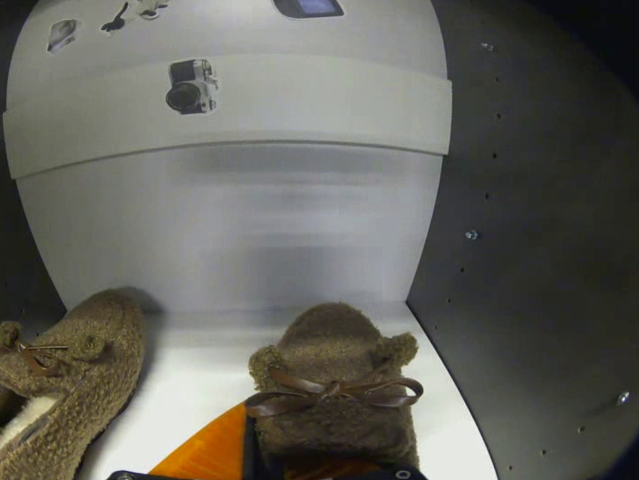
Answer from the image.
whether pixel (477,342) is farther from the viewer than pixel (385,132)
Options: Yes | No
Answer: No
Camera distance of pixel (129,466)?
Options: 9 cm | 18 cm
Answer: 9 cm
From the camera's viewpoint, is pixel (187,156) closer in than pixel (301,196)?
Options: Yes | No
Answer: Yes
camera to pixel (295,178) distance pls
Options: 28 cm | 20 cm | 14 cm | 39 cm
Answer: 20 cm
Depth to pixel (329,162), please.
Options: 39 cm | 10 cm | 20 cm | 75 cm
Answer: 20 cm
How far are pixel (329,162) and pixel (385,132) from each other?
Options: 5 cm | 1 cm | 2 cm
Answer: 5 cm
